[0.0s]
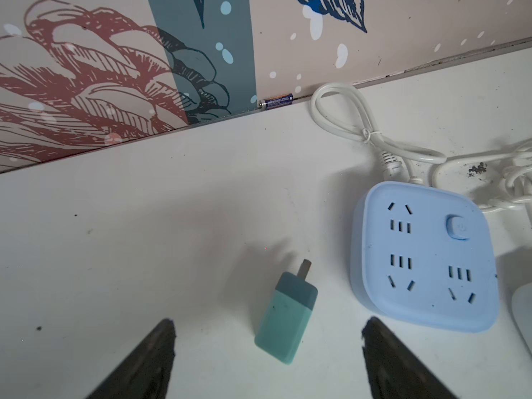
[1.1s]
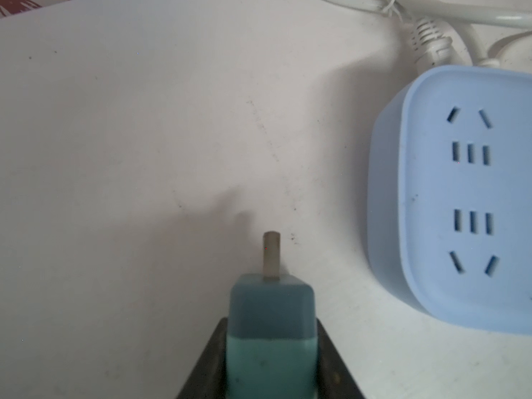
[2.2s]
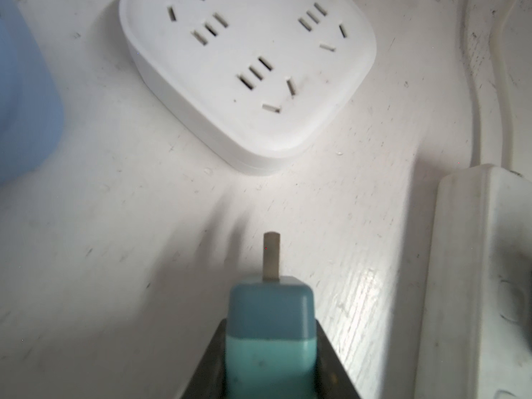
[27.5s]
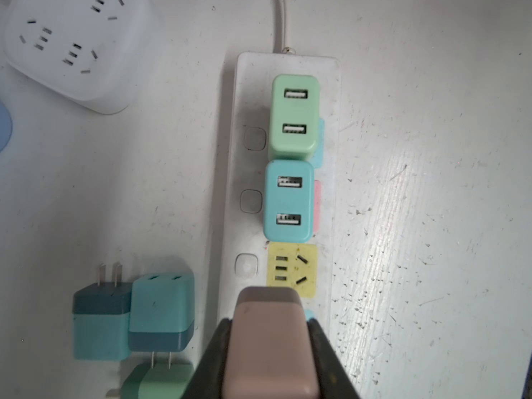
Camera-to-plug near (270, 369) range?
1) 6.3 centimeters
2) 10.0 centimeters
1)
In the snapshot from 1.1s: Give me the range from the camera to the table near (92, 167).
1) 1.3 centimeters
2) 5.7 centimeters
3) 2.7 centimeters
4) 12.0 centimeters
4)
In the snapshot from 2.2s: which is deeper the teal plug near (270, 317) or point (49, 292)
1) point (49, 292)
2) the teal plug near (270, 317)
1)
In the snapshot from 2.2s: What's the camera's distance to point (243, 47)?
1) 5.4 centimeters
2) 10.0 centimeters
2)
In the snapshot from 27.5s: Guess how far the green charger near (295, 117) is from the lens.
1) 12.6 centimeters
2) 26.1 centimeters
1)
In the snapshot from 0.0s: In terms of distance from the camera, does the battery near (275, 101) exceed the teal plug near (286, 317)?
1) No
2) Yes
2)
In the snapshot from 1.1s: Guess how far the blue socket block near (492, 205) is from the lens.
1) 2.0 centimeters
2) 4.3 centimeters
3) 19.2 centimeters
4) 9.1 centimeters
4)
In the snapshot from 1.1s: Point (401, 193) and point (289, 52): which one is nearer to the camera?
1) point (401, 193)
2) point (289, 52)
1)
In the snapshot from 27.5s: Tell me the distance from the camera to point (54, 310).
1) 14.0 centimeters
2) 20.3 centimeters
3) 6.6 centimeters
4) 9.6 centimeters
2)
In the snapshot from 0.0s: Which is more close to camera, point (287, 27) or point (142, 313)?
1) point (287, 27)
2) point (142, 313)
2)
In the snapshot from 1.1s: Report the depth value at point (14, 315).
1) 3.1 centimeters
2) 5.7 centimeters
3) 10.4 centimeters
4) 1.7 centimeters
3)
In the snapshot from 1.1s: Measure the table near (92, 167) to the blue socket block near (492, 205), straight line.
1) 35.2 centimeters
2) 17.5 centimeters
2)
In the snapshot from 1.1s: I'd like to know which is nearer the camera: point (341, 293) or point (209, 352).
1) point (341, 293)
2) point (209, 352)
2)
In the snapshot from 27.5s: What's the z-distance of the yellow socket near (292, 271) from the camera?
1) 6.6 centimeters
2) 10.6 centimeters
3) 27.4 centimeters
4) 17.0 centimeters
4)
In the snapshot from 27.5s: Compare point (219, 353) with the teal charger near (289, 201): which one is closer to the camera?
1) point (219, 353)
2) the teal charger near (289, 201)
1)
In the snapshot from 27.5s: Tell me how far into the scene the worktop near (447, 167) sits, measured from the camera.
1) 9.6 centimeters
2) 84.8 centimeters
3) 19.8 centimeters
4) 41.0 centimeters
3)
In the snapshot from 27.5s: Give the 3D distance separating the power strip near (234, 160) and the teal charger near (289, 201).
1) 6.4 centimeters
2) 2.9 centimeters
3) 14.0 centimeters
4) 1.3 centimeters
1)
